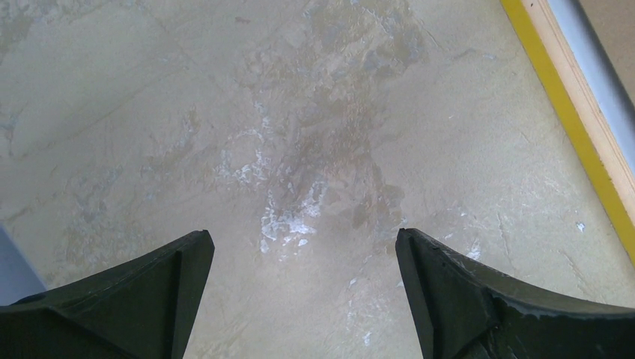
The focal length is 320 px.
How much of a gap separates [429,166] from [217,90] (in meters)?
0.180

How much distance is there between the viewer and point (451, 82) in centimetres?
24.6

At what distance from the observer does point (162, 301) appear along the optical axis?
0.102 meters

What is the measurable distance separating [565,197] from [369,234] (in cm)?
15.4

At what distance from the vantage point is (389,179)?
0.256 metres

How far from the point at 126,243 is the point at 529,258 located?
33.6cm

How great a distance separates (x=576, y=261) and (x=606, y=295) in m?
0.036

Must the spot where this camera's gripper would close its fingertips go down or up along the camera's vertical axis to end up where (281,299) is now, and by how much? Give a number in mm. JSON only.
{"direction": "down", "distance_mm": 74}

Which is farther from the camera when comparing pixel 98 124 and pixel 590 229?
pixel 98 124

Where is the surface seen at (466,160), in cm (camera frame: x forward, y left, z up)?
(25.0, -11.3, 1.7)

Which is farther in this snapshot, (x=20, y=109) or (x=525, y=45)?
(x=20, y=109)

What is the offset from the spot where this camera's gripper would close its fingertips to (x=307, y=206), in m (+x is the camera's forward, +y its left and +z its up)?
(0.115, 0.004, 0.005)

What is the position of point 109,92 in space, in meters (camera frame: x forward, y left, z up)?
(0.268, 0.179, 0.076)

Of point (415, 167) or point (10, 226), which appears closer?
point (415, 167)

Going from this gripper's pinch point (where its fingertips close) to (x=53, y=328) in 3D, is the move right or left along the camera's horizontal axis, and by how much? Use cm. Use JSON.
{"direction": "left", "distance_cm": 4.4}

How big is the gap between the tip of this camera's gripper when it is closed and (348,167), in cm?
11.9

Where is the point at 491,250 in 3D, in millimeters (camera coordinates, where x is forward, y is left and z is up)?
(255, -135, -54)

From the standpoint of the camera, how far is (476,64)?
0.798 feet

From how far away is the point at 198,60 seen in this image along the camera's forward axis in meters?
0.260

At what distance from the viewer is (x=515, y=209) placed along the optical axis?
25.0 cm

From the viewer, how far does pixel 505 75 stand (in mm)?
242

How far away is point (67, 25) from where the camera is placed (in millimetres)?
266

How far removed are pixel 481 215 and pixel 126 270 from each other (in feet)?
0.797

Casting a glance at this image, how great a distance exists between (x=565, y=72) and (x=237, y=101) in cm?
24.5

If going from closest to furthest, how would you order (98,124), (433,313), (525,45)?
(433,313)
(525,45)
(98,124)

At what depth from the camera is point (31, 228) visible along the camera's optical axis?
0.284 metres

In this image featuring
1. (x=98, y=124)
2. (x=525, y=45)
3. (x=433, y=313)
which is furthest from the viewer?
(x=98, y=124)
